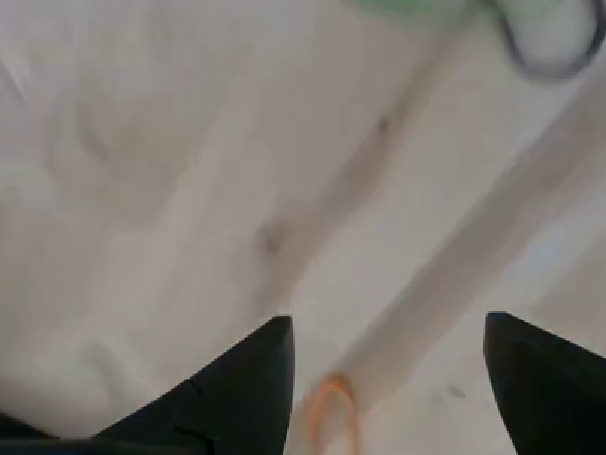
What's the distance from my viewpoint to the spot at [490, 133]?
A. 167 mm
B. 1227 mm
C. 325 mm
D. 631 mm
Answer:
A.
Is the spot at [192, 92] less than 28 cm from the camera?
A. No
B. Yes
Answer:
B.
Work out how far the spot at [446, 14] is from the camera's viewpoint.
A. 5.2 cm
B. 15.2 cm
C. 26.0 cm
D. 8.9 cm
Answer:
B.
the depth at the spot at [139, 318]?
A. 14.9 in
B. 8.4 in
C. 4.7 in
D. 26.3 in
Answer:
B.
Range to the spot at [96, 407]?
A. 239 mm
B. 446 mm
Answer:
A.
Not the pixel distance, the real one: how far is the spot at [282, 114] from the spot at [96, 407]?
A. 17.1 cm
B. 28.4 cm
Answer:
A.
